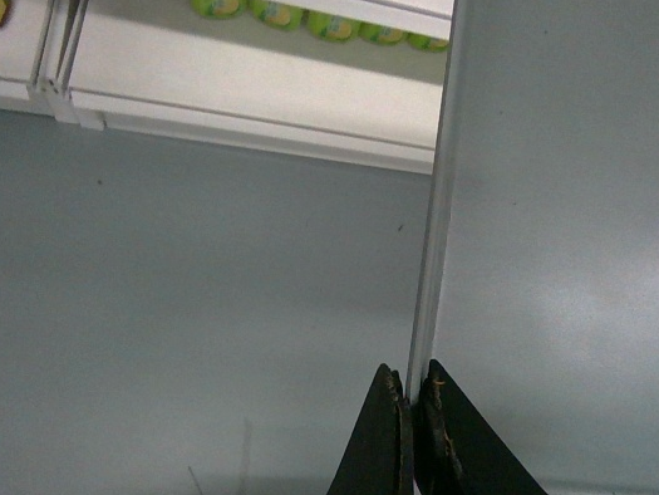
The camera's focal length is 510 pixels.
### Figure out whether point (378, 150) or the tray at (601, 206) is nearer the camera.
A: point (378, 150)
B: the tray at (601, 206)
B

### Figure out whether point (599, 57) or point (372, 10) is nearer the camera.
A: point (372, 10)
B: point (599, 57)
B

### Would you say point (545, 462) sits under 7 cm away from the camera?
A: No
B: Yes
A

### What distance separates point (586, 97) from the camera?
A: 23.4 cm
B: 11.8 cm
B

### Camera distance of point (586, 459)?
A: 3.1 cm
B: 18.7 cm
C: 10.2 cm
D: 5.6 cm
C

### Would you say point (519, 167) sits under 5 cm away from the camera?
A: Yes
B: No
B

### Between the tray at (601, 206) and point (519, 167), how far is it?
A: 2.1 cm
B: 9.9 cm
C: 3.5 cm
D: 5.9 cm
A

